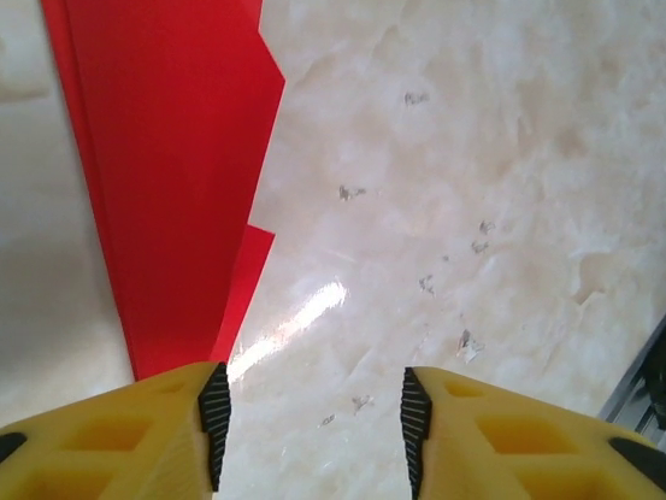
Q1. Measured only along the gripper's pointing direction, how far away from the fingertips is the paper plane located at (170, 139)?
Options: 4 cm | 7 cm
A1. 7 cm

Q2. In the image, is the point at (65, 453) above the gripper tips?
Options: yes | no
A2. no

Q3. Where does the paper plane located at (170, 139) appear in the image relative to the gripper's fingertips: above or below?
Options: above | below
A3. above

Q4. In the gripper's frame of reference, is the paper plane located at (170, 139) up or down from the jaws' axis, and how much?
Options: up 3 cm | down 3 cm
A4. up 3 cm

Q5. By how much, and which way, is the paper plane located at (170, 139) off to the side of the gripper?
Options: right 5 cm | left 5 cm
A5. left 5 cm

